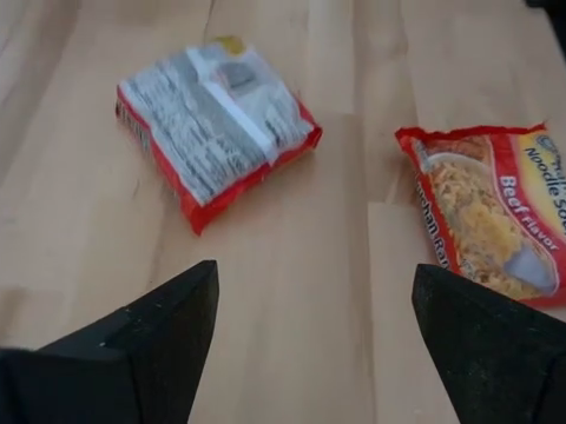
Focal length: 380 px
If the hand sits mid-frame, which side of it, left or right, has more room to spare because of the orange-red packet located at (520, 220)?

left

Suppose the orange-red packet located at (520, 220) and the silver-red packet located at (216, 112) switched positions. On which side of the silver-red packet located at (216, 112) would the orange-red packet located at (520, 220) then be, left or right?

left

